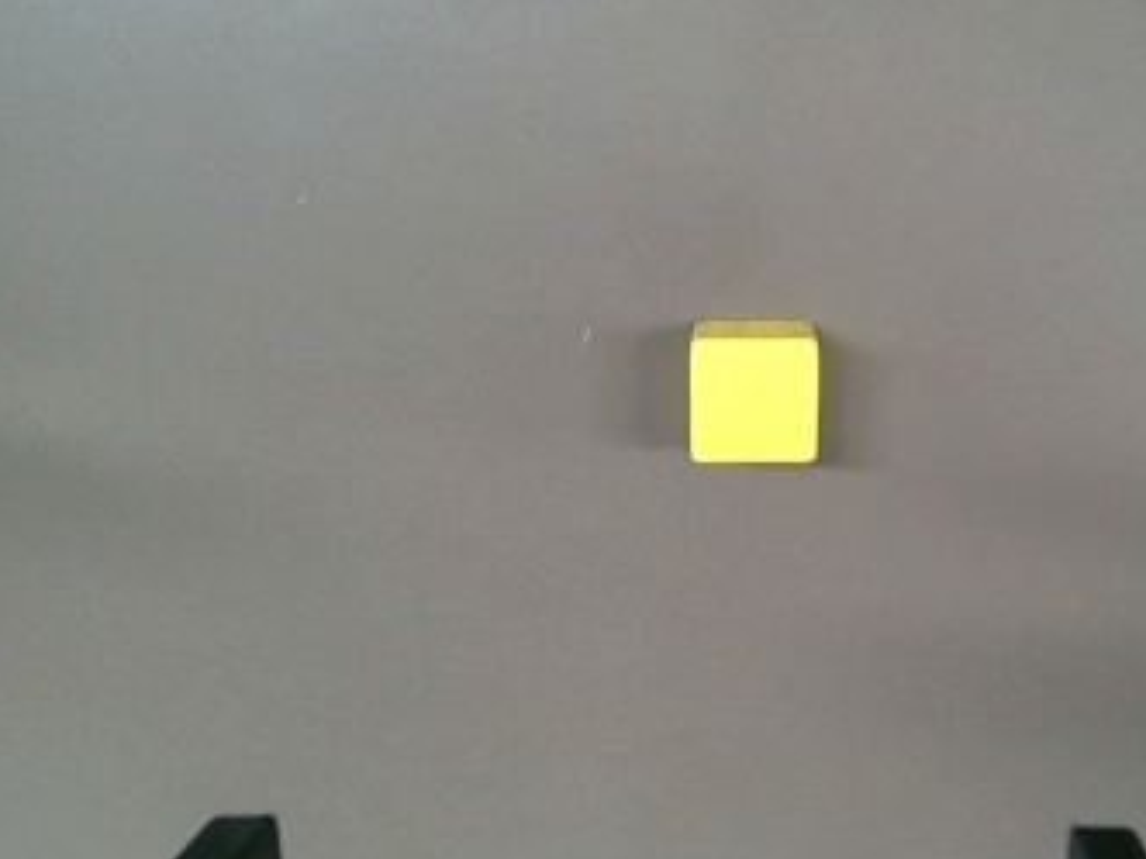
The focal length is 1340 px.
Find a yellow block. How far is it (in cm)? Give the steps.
Pixel: (754, 370)
Opposite edges: (755, 322), (755, 463)
Apparent span = 463 − 322 = 141 px
Physical span ≈ 5.5 cm
Distance = focal length × physical span ÷ apparent span = 1340 × 5.5 ÷ 141 = 52.3 cm
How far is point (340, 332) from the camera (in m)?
0.567
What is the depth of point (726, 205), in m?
0.556
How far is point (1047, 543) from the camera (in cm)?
58.3
